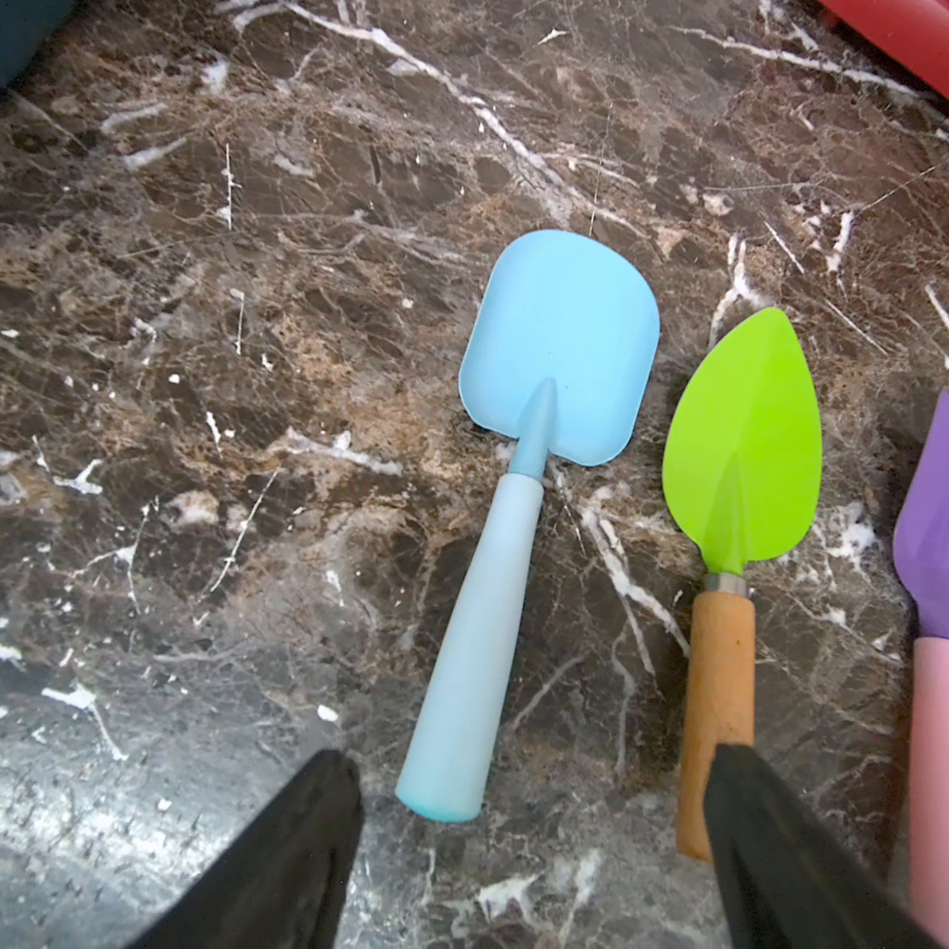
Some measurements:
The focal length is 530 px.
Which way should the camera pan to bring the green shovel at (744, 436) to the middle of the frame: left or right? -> Right.
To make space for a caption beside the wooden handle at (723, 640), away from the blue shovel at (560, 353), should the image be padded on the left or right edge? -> Right.
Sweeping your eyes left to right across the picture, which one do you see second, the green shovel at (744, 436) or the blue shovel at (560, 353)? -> The green shovel.
